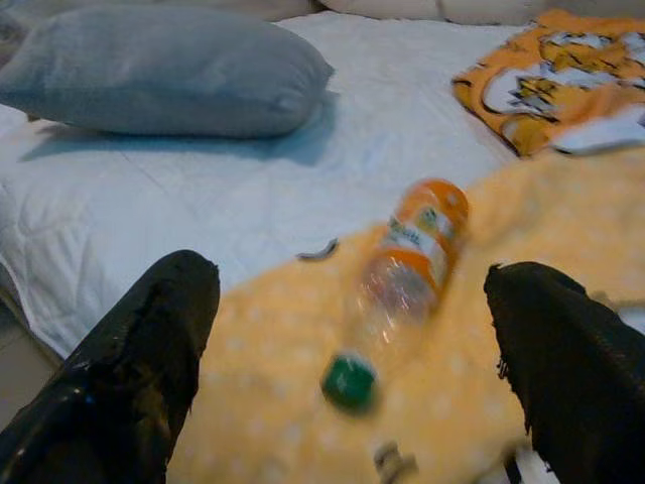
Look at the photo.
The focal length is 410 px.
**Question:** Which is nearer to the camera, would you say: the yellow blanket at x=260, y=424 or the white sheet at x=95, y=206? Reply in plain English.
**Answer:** Weighing the yellow blanket at x=260, y=424 against the white sheet at x=95, y=206 for camera distance, the nearer is the yellow blanket.

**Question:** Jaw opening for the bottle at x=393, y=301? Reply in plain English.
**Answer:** The real width of the bottle at x=393, y=301 is roughly 5.7 centimetres.

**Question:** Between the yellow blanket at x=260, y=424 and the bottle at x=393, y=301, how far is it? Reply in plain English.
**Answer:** Measured in 3D, the distance from the bottle at x=393, y=301 to the yellow blanket at x=260, y=424 is 11.6 centimetres.

